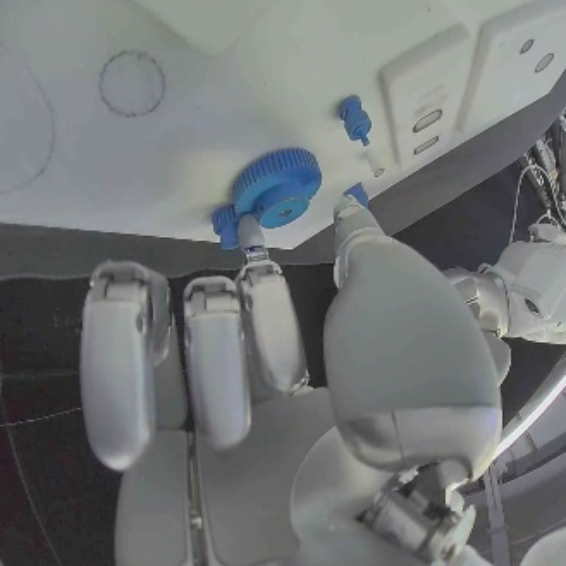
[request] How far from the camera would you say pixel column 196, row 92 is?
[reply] 3.0 inches
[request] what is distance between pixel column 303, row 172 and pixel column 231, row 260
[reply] 6.3 inches
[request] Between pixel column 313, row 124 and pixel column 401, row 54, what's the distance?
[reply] 2.2 inches
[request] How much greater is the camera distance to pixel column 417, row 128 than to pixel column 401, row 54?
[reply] 2.0 inches
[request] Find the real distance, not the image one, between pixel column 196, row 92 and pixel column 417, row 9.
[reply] 3.8 inches
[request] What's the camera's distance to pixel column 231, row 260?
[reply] 10.8 inches
